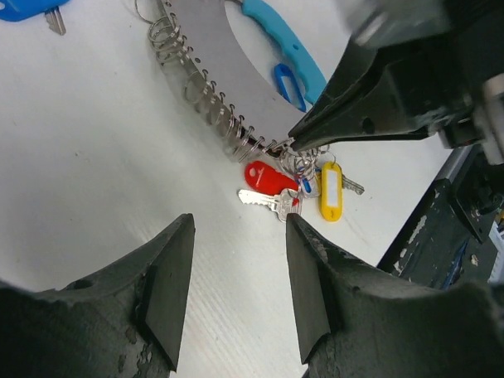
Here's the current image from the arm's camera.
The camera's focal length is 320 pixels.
Gripper yanks the blue tag @ (11, 0) sideways, camera view: which way does it go, right or left?
right

Suppose the yellow tag @ (331, 171) stays put and the gripper edges right from the camera's view. Does the gap between them shrink?
yes

If the gripper and the yellow tag @ (331, 171) were listed in the camera's left-to-right order, would the yellow tag @ (331, 171) come last?
yes

